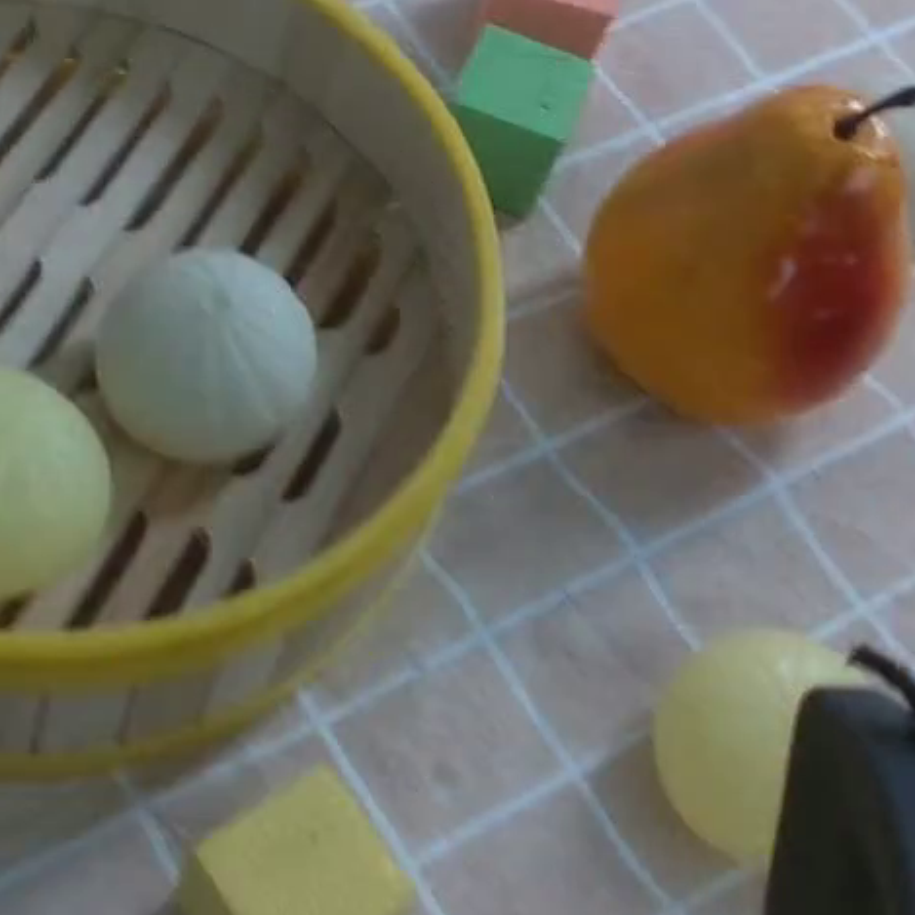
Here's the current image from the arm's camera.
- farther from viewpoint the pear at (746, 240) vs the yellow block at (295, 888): pear
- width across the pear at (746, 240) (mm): 80
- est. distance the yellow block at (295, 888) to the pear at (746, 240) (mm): 190
